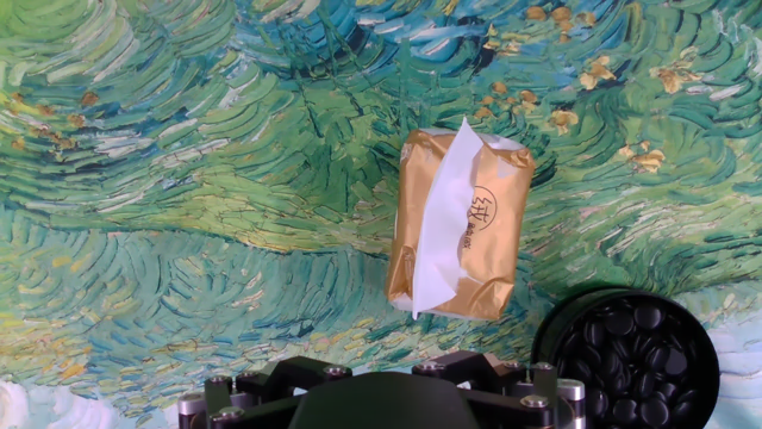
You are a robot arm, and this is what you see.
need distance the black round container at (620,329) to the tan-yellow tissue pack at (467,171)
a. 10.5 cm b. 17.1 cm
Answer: b
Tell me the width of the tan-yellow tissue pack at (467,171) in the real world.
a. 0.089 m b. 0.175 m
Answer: a
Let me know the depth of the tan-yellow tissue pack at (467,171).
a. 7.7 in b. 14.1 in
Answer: b
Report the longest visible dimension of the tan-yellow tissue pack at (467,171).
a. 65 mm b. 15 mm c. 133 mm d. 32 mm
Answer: c
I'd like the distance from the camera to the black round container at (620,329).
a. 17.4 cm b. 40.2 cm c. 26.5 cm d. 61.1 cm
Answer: b
